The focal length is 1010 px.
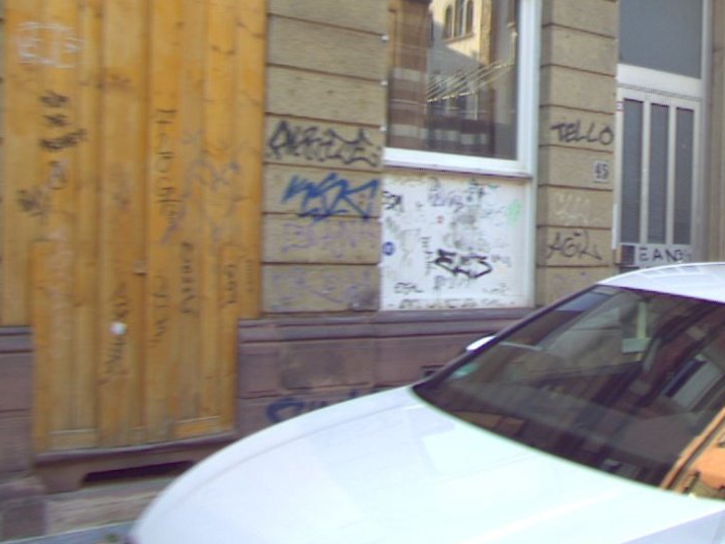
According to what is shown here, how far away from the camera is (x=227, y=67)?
565 cm

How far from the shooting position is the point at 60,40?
5.18 m

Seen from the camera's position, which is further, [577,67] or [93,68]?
[577,67]

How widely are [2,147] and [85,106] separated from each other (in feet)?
1.52

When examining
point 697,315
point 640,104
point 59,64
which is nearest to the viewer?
point 697,315

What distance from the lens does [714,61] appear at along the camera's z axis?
26.6 ft

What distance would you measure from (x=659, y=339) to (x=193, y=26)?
2.97 meters

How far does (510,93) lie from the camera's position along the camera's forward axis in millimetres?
7220

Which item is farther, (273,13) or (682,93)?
(682,93)

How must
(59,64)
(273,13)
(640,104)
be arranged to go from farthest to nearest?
(640,104), (273,13), (59,64)

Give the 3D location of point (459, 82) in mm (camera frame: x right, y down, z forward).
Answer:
(714, -1316, 7213)

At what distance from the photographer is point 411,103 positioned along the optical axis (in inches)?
274

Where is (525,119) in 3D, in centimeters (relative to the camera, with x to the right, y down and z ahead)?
(116, -103, 698)

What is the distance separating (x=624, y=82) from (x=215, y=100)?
345 cm

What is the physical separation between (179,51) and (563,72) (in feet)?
8.88

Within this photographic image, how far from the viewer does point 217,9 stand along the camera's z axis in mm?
5585

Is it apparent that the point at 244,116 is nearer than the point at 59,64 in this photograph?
No

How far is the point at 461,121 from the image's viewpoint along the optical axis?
7.11m

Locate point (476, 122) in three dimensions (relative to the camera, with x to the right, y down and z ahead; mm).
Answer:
(841, -1048, 7274)

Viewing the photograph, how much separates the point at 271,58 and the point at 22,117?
4.39 feet

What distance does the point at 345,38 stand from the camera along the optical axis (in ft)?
19.6

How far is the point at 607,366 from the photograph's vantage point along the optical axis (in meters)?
3.95

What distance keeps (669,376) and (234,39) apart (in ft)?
9.74
